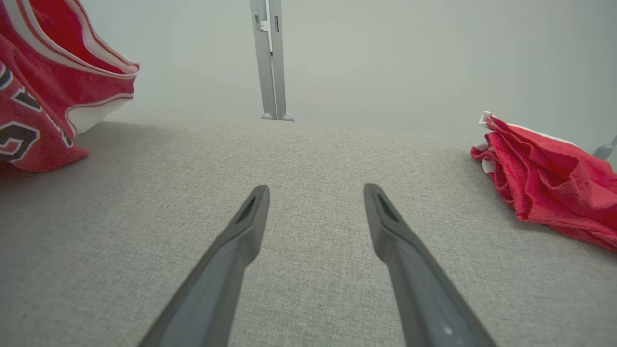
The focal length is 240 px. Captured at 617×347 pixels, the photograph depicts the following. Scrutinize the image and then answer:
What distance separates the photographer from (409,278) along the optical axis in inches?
2.73

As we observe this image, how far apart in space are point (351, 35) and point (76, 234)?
0.644 metres

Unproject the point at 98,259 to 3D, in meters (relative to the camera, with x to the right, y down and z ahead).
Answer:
(-0.165, 0.069, 0.182)

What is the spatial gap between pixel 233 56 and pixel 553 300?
2.546 ft

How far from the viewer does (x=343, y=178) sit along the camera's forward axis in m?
0.264

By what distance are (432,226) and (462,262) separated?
0.037 metres

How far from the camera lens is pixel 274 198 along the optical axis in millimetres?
235

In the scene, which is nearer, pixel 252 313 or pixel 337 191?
pixel 252 313

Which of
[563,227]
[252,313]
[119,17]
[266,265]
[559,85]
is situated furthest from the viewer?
[119,17]

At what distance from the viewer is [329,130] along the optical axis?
15.02 inches

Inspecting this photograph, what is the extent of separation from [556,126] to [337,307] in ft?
2.795

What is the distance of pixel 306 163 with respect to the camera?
285 millimetres

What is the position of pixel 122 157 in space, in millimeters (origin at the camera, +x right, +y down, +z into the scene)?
(-235, -19, 297)

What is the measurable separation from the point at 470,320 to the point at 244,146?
0.298 meters

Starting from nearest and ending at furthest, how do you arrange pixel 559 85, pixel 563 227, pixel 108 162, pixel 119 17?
pixel 563 227 → pixel 108 162 → pixel 559 85 → pixel 119 17

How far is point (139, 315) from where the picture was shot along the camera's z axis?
0.497ft

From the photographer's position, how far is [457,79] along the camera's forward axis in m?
0.612

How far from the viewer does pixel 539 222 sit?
217mm

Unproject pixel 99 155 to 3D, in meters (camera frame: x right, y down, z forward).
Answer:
(-0.271, -0.023, 0.303)

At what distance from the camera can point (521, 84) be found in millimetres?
589

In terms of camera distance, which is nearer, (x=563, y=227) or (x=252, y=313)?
(x=252, y=313)

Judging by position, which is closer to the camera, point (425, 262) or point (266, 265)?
point (425, 262)

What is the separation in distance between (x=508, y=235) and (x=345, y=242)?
147 mm
